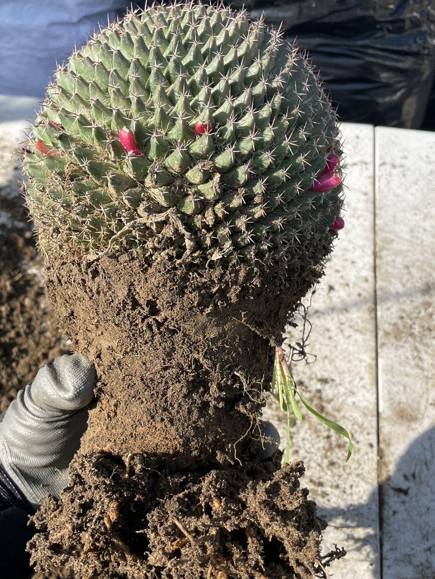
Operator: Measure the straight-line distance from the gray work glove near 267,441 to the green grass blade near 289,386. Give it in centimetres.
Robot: 3.0 centimetres
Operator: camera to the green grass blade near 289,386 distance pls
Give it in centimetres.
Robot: 32.7 centimetres
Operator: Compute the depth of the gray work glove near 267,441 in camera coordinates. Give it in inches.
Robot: 13.2 inches
